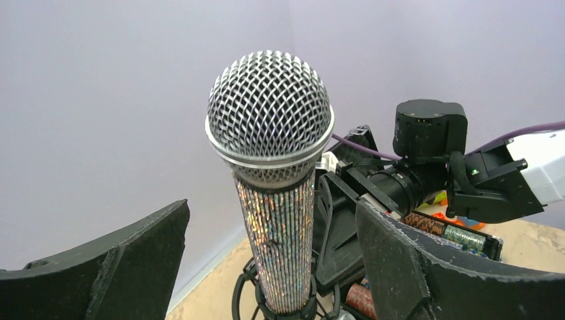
The gap from the gripper tips to the silver-glitter microphone at <269, 119> is around two inches.
The straight-line distance between the gripper tips and the black clip stand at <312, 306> is five inches.
